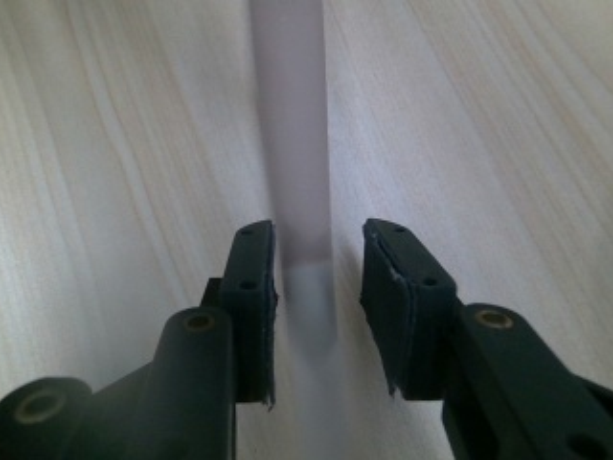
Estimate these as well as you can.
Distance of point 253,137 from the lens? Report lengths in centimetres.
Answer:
Around 13.3 cm.
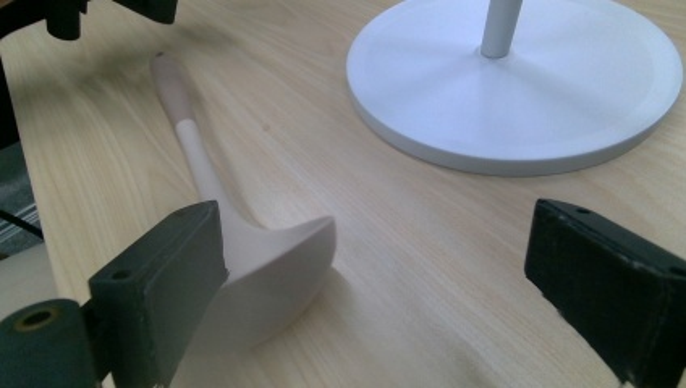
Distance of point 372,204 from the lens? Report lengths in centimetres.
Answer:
Around 19.4 cm.
